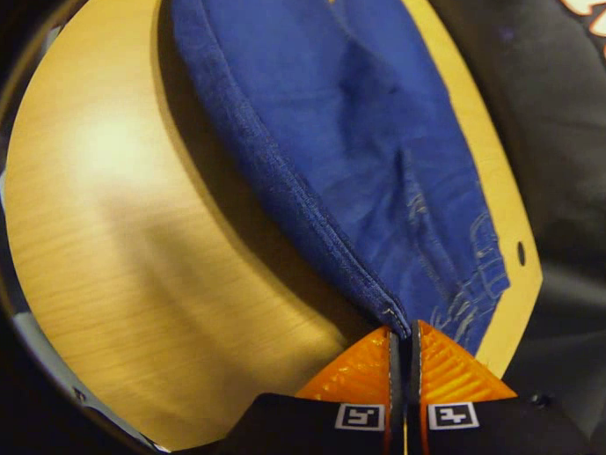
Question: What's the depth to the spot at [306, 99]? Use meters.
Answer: 0.196 m.

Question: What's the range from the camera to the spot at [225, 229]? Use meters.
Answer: 0.145 m.

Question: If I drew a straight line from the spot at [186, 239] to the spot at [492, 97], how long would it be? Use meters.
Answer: 0.653 m.

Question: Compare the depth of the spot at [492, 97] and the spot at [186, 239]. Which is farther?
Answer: The spot at [492, 97].

